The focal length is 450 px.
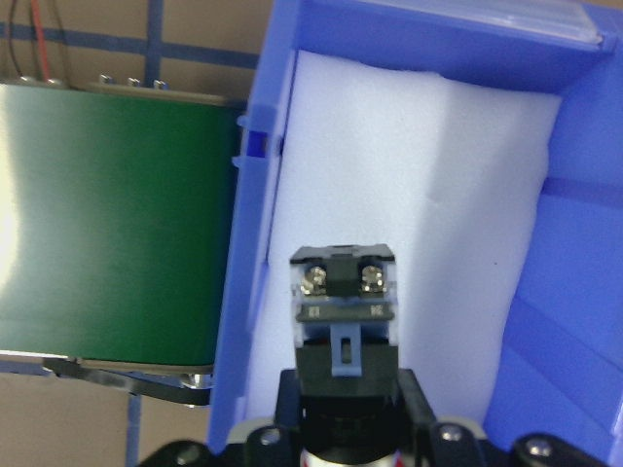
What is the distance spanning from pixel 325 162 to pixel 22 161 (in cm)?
16.9

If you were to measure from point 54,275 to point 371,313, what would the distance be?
0.201 m

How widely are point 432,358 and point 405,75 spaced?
0.622 ft

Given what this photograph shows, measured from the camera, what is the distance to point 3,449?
0.349 meters

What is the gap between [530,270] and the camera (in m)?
0.299

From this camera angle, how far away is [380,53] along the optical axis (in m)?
0.271

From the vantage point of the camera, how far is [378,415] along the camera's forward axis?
136 millimetres

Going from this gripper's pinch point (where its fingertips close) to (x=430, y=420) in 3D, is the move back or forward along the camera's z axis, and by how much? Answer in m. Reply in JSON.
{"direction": "back", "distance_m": 0.039}

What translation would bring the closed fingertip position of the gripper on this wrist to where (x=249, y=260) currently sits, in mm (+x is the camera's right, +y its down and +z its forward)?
(-39, -46, 30)

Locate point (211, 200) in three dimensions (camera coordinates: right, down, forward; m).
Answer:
(-0.056, -0.018, 0.249)

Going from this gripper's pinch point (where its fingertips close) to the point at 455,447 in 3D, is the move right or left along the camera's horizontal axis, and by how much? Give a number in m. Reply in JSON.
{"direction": "right", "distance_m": 0.022}

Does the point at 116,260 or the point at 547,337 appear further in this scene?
the point at 547,337

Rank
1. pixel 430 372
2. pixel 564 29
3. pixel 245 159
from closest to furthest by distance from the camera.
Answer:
pixel 245 159, pixel 564 29, pixel 430 372

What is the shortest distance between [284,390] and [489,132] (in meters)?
0.222

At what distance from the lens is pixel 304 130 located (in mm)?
282

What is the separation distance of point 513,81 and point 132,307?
10.50 inches

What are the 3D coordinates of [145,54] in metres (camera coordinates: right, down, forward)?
(-0.111, -0.118, 0.298)

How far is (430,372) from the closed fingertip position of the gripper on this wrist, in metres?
0.175

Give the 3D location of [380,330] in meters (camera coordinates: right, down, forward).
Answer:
(0.020, 0.029, 0.137)

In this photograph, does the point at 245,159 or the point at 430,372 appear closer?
the point at 245,159

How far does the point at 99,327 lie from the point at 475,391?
9.88 inches

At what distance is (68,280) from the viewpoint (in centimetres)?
25.3

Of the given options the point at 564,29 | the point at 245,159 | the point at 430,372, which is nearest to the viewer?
the point at 245,159

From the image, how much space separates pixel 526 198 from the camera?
0.977 ft

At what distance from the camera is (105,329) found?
258mm

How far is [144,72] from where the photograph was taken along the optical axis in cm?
30.0

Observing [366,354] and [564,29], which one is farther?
[564,29]
